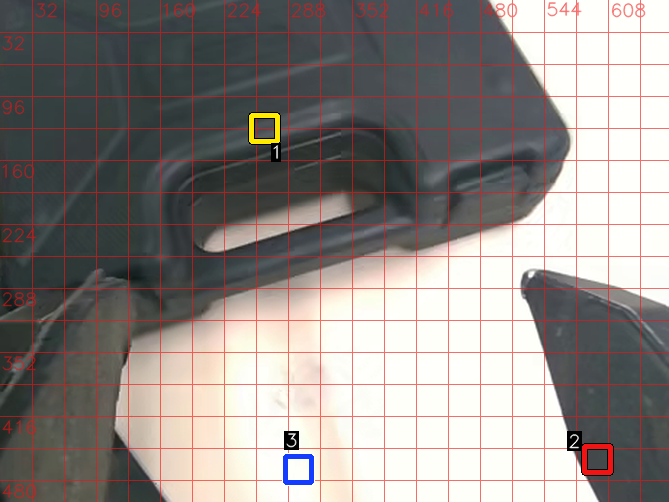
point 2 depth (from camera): 8.4 centimetres
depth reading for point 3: 22.9 centimetres
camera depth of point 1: 21.6 centimetres
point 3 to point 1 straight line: 13.4 centimetres
